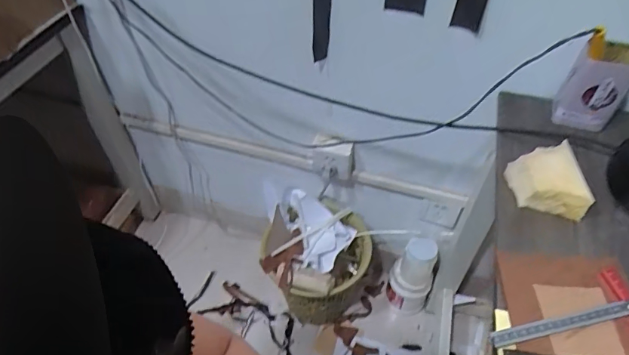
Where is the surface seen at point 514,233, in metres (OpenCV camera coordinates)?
(0.242, 0.067, 0.526)

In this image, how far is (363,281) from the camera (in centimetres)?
128.5

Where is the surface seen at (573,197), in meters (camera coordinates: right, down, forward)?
(0.300, 0.023, 0.504)

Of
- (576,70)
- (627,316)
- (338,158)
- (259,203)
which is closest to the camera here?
(627,316)

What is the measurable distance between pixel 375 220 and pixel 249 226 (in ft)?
1.537

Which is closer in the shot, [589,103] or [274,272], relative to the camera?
[589,103]

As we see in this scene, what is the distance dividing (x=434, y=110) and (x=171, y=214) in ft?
2.862

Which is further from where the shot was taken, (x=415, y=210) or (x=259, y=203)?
(x=259, y=203)

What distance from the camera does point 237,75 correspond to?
0.752 m

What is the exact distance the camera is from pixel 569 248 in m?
0.501

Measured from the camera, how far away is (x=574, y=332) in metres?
0.440

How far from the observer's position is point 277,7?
437mm

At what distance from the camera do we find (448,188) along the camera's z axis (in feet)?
3.009

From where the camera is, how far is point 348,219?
3.573 feet

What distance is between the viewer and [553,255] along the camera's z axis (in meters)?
0.496

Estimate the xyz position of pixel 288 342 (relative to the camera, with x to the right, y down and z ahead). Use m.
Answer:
(-0.068, 0.431, 1.137)

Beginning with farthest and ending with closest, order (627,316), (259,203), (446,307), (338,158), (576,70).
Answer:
(259,203) > (446,307) > (338,158) > (576,70) > (627,316)

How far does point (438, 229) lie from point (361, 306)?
34.3 cm

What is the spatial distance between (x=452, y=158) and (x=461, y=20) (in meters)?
0.283

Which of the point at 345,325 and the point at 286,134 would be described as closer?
the point at 286,134

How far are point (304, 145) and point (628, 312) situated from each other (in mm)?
656

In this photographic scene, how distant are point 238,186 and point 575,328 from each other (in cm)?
95.3

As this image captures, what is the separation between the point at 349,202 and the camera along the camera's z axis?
108.6 centimetres
